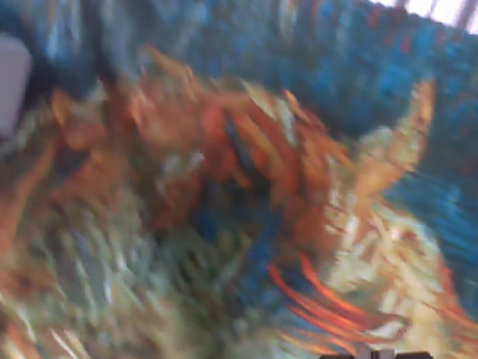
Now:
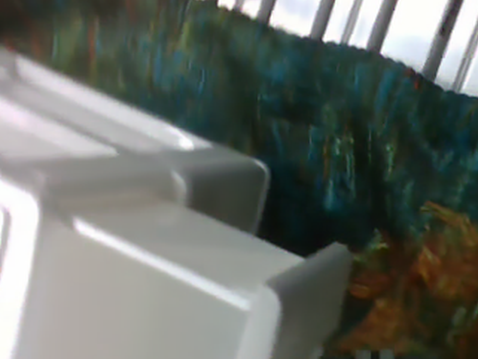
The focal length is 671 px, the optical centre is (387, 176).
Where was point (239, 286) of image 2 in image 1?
out of view
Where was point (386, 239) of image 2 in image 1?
[105, 86]
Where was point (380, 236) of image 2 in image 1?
[101, 85]
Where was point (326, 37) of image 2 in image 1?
out of view
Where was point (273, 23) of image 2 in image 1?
out of view
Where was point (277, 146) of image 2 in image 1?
out of view
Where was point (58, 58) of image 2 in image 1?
out of view
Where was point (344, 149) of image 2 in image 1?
out of view
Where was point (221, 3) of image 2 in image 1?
out of view
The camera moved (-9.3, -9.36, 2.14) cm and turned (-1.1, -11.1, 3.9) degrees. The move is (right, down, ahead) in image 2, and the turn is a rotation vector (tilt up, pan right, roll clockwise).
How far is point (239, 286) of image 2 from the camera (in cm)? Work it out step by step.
In image 1: out of view, so can't triangulate
Depth ≈ 26.0 cm
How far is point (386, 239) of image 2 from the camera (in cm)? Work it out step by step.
In image 1: (105, 86)
Lens distortion: small
With the camera's turn undone = (105, 86) rotated by (1.1, 11.1, -3.9) degrees = (242, 93)
Parallax in y = 93 - 239 = -146 px
Pixels from centre = 93 - 176 = -83 px
Depth = (focal length × move down - pixels from centre × move ahead) / parallax = (671 × (-9.36) - (-83) × 2.14) / (-146) = (-6280.56 - (-177.62)) / (-146) = -6102.94 / (-146) = 41.8 cm
